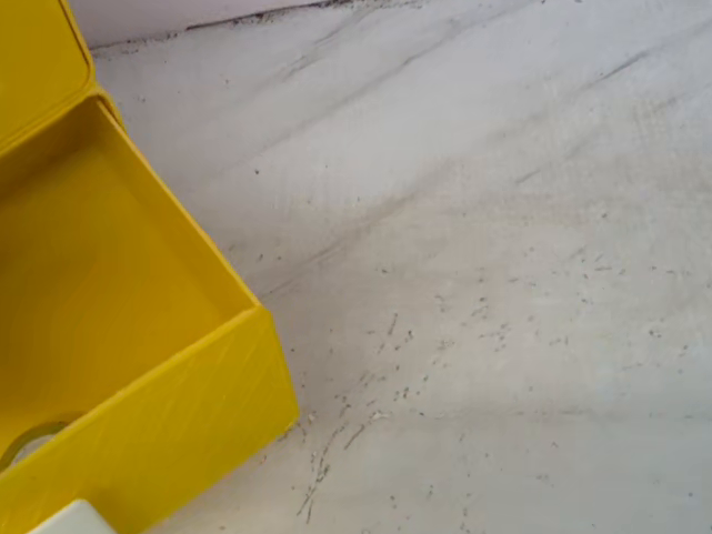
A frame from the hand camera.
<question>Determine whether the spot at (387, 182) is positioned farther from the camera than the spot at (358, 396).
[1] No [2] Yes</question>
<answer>[2]</answer>
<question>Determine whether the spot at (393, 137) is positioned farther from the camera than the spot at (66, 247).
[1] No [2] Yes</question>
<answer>[2]</answer>
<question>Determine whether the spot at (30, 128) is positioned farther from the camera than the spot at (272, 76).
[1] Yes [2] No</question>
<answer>[2]</answer>
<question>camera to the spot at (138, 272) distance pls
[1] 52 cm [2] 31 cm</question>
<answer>[2]</answer>
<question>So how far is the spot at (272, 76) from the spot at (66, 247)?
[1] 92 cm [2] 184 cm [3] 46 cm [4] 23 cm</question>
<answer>[4]</answer>
